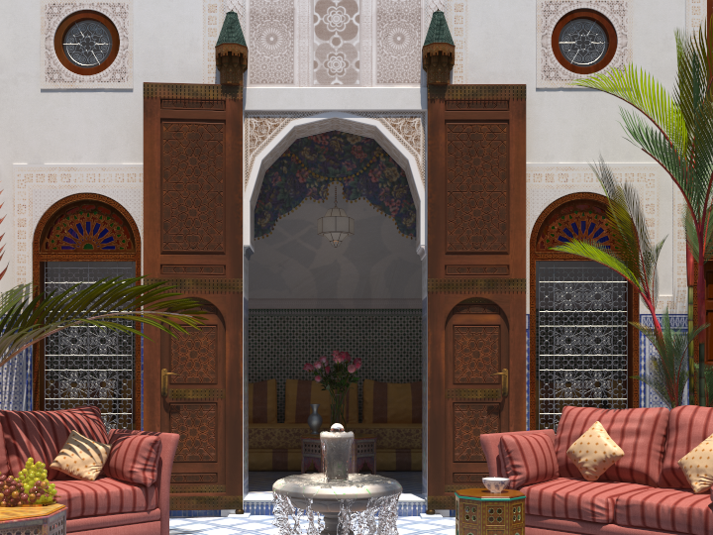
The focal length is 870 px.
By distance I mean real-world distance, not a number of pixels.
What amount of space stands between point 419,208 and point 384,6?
3.94ft

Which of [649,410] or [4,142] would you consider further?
[4,142]

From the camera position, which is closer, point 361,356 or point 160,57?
point 160,57

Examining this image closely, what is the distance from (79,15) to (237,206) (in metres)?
1.49

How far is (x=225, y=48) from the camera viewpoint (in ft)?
17.0

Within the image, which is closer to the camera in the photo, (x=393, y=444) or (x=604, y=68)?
(x=604, y=68)

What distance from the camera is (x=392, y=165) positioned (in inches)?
218

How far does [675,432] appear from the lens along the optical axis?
3894 millimetres

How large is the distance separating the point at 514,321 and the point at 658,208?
3.58 feet

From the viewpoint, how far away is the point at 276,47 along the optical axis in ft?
17.5

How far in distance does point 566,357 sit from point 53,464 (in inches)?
186

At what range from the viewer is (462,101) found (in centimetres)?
525

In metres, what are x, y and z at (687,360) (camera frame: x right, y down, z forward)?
(1.79, 0.51, 4.72)

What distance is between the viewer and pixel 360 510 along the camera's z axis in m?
2.53

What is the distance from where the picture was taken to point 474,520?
11.6 feet

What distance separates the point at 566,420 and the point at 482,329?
936mm

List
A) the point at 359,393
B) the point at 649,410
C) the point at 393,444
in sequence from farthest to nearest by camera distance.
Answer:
the point at 359,393 → the point at 393,444 → the point at 649,410

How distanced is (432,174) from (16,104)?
2497mm

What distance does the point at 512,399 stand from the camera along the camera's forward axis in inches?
198

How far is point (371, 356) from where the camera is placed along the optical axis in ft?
24.3

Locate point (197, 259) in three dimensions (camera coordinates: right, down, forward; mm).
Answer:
(-925, -45, 5068)

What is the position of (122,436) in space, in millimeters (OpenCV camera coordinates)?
(-1144, 822, 4142)

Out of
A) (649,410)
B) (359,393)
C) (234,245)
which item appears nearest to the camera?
(649,410)
